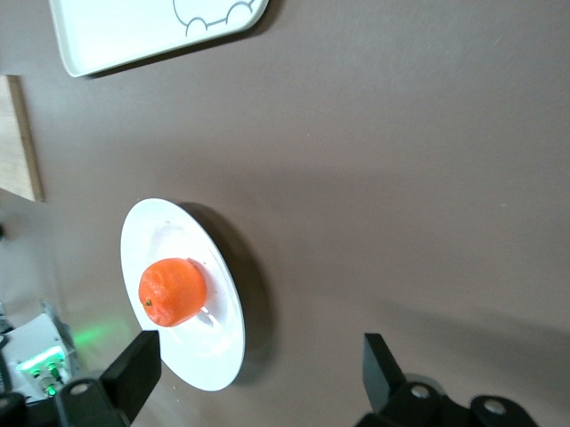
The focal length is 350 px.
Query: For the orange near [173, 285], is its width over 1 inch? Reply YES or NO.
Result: YES
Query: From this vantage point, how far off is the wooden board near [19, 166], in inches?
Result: 28.0 inches
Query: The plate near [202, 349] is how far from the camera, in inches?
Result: 15.8 inches
